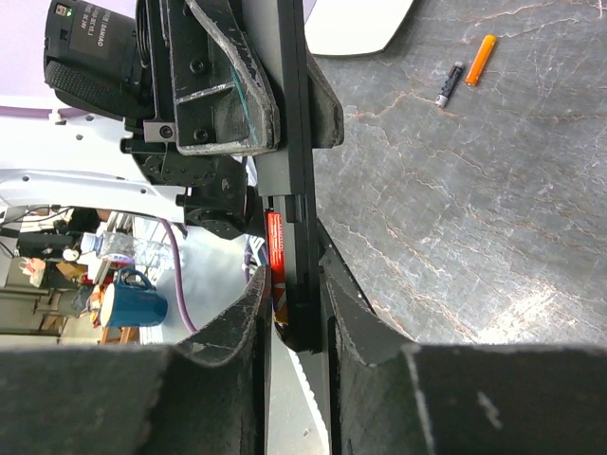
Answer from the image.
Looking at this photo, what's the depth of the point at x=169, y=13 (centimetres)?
15.9 cm
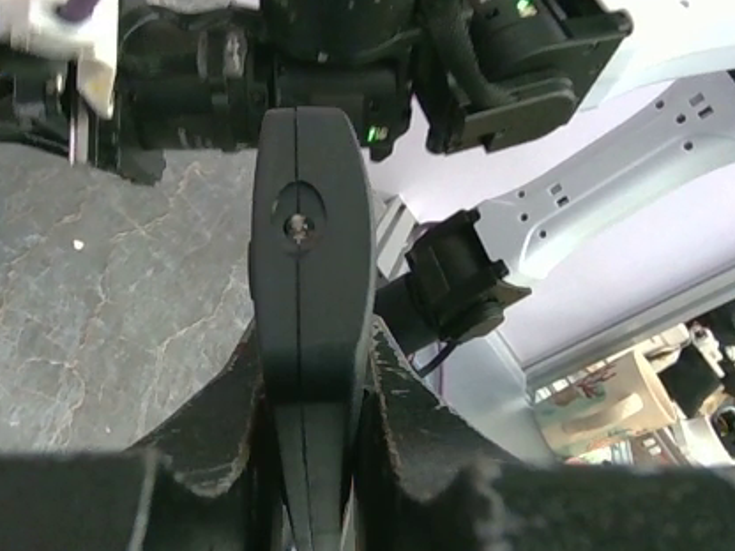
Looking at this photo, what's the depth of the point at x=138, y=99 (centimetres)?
25.9 cm
